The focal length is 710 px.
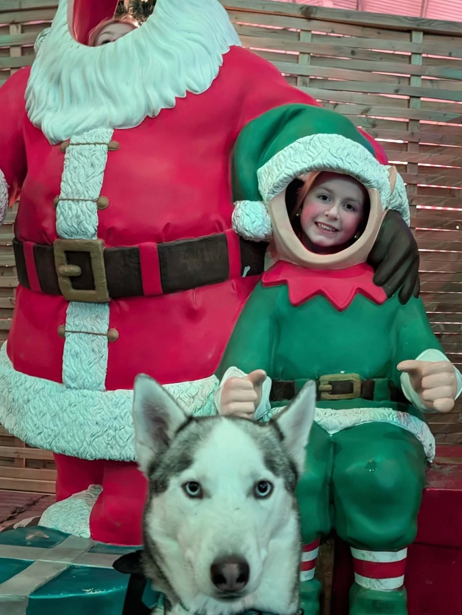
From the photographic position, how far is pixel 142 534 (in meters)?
0.83

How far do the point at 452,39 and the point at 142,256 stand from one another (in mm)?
1967

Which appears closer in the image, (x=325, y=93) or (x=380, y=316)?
(x=380, y=316)

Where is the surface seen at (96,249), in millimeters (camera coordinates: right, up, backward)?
(-266, 115, -1413)

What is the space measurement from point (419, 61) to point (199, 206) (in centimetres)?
170

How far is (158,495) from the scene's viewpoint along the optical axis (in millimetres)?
795

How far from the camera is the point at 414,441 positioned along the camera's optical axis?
132cm

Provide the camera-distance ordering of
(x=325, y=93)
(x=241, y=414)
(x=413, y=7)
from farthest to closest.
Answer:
(x=413, y=7) > (x=325, y=93) > (x=241, y=414)

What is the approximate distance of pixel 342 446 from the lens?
4.20 ft

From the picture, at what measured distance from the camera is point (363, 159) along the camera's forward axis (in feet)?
4.44

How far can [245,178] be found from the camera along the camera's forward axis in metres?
1.47

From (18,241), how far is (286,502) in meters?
1.00

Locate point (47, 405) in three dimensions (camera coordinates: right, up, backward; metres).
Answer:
(-0.38, -0.20, -1.47)

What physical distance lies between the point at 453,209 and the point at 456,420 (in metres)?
0.88

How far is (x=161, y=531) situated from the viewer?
0.79m

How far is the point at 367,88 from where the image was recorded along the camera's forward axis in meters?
2.73

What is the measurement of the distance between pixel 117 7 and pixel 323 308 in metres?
0.86

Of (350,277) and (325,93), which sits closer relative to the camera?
(350,277)

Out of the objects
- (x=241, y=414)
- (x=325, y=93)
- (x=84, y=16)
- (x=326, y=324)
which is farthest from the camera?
(x=325, y=93)

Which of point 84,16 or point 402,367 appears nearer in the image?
point 402,367

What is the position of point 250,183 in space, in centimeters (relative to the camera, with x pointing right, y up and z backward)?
(4, 26, -146)

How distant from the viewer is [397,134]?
2.80 meters

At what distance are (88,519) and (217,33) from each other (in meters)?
1.08
